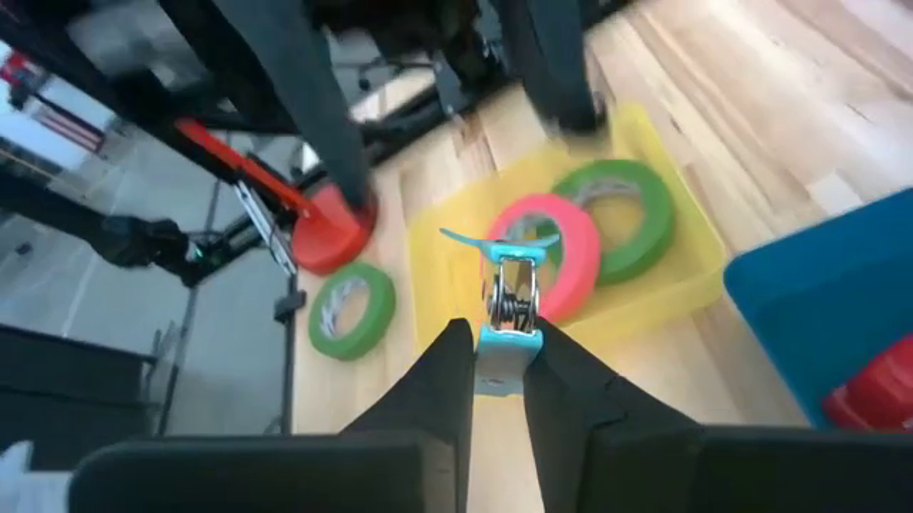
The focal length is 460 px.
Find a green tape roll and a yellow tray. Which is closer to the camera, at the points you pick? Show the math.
Green tape roll: pixel (360, 275), depth ≈ 57.1 cm
Yellow tray: pixel (454, 297), depth ≈ 49.7 cm
Compare the depths: 49.7 < 57.1
Closer to the camera: yellow tray
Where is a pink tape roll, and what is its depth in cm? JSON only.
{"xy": [539, 207], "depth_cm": 42.2}
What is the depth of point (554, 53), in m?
0.09
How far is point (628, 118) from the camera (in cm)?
43.2
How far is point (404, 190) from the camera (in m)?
0.64
